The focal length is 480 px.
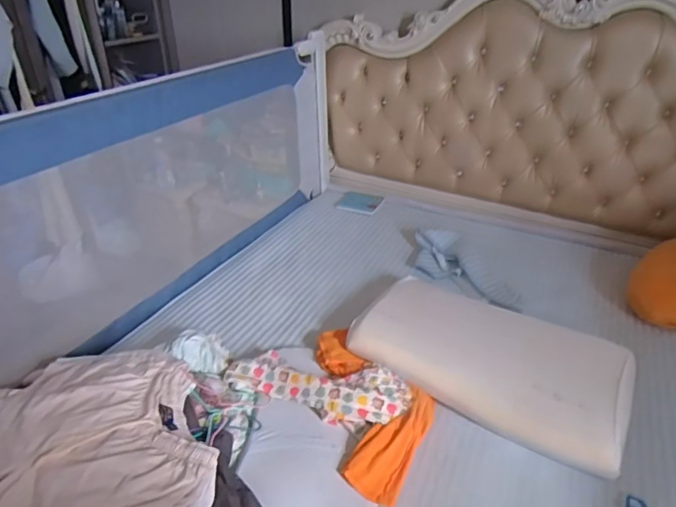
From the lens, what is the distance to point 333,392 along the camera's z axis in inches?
41.79

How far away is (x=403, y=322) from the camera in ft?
4.118

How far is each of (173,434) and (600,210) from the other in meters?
1.570

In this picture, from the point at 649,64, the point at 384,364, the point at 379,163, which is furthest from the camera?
the point at 379,163

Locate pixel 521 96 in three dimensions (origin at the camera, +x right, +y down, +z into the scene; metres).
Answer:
(0.653, -0.557, 1.668)

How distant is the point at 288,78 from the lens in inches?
69.68

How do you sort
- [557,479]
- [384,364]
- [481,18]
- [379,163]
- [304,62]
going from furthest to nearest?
[379,163]
[304,62]
[481,18]
[384,364]
[557,479]

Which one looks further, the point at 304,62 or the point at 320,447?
the point at 304,62

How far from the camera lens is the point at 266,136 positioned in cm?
201.7

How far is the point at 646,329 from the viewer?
1.323 metres

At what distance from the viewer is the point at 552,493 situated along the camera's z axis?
959 mm

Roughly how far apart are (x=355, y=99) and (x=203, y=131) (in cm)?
65.6

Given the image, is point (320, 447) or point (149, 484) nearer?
point (149, 484)

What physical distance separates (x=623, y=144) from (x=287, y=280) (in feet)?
4.021

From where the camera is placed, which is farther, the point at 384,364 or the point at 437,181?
the point at 437,181

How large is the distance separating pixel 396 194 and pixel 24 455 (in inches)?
59.48

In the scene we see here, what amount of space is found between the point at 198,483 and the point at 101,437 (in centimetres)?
20.7

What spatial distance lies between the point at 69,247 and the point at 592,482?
2.093 metres

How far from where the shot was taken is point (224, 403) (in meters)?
1.043

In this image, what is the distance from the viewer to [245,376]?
1.133 m

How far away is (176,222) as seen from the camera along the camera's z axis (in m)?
2.211

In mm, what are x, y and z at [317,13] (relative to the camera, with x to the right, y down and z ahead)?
(-85, -1006, 2035)

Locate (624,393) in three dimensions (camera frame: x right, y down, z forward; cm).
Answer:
(65.4, 32.0, 106.0)
